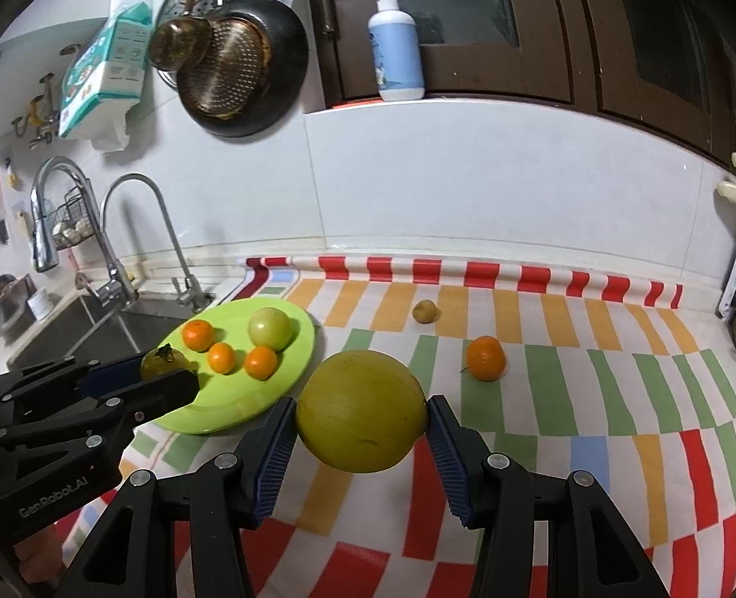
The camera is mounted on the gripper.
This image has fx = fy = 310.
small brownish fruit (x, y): column 425, row 311
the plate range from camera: 287 mm
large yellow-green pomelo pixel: column 362, row 417
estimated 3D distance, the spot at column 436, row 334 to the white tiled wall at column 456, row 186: 187 mm
